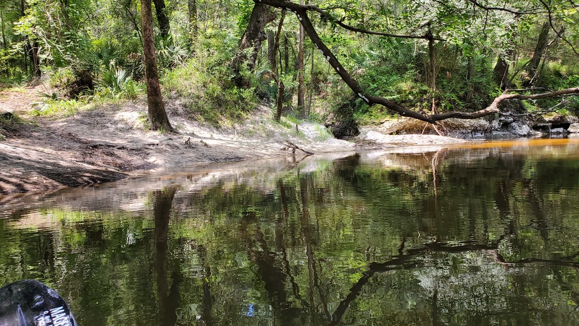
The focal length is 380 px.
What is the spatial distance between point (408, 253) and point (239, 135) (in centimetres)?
1291

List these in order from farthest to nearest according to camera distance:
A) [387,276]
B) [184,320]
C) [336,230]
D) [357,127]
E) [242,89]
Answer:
[357,127] → [242,89] → [336,230] → [387,276] → [184,320]

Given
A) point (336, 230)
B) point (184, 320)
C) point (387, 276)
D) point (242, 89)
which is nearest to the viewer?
point (184, 320)

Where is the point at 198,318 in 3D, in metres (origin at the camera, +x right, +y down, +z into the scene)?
(-0.54, 0.91, 2.22)

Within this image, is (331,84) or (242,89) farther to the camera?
(331,84)

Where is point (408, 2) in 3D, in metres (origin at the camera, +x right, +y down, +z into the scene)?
(1.76, -2.37, 5.60)

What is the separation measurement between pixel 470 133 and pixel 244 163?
16646mm

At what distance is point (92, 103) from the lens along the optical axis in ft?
45.9

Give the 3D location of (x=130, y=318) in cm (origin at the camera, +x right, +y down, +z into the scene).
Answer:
(-94, 91, 222)

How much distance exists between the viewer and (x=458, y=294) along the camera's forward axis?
2416 millimetres

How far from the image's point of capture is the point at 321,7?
4516mm

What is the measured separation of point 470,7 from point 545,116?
82.6 feet

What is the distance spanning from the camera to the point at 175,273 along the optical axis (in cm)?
288

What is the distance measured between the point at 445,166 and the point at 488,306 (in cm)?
778

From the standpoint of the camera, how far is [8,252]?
3.50 metres

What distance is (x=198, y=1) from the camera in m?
19.0

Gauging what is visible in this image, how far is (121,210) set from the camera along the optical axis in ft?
17.2

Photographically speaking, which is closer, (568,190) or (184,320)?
(184,320)

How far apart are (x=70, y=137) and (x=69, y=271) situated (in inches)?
361

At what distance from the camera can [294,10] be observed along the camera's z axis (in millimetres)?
3904

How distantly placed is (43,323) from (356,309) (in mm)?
1652

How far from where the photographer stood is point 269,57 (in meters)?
19.5

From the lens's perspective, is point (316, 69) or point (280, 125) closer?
point (280, 125)
